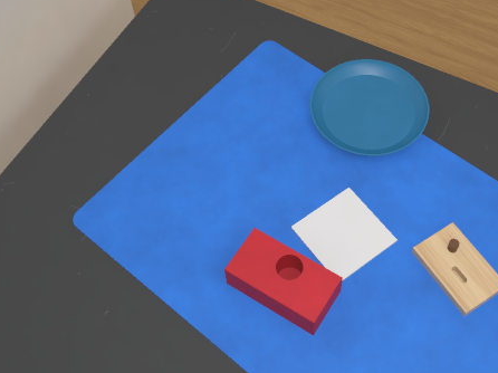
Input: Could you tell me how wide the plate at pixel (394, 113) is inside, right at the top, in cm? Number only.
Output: 14
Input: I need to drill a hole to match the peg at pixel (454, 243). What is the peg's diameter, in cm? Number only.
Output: 1
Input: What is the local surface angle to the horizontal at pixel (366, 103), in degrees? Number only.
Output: 0
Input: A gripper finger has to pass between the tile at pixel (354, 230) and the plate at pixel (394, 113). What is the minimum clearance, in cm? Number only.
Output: 4
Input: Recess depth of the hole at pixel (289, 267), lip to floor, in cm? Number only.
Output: 3
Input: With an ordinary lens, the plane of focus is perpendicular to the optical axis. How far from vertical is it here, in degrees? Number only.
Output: 60
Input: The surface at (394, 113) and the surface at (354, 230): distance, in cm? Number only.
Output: 17
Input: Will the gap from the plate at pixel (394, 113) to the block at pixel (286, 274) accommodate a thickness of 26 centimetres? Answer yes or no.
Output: No.
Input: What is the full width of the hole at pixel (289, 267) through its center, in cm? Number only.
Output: 3
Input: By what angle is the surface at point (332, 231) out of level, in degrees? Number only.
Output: 0
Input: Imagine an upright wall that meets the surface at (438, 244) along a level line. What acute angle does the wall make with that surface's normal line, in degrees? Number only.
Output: 0
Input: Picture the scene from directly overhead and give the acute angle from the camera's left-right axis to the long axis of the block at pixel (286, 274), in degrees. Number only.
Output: 34
